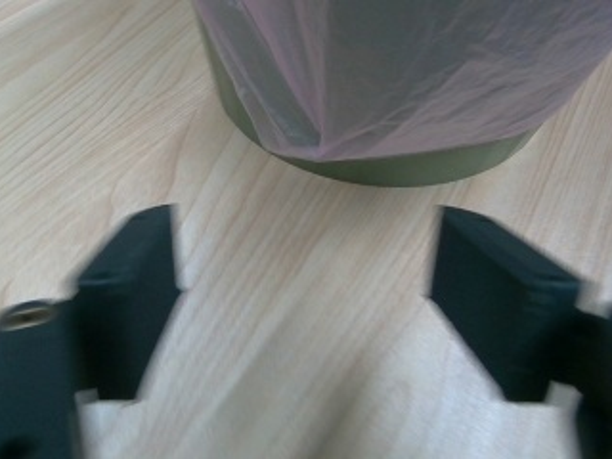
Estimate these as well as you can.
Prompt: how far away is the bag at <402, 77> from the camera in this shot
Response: I'd say 12 cm.

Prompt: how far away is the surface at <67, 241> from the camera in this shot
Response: I'd say 15 cm.

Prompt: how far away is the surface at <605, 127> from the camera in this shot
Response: I'd say 20 cm.

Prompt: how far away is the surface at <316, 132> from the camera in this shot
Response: I'd say 14 cm.

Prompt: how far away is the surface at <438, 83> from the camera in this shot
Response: I'd say 12 cm.

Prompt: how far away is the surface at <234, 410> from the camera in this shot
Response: I'd say 12 cm.

